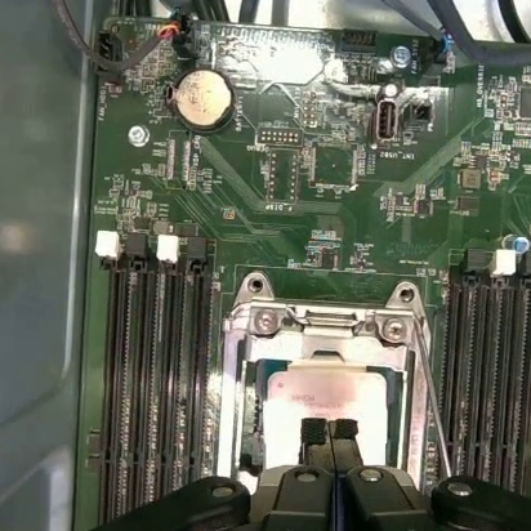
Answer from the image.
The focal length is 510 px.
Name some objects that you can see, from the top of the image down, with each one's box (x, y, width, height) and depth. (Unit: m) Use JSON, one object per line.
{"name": "black RAM slot", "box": [159, 268, 25, 227], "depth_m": 0.187}
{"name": "black RAM slot", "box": [182, 269, 28, 213], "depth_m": 0.186}
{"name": "black RAM slot", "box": [130, 271, 29, 238], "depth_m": 0.186}
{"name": "black RAM slot", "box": [451, 285, 28, 189], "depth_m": 0.188}
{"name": "black RAM slot", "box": [465, 286, 30, 190], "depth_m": 0.188}

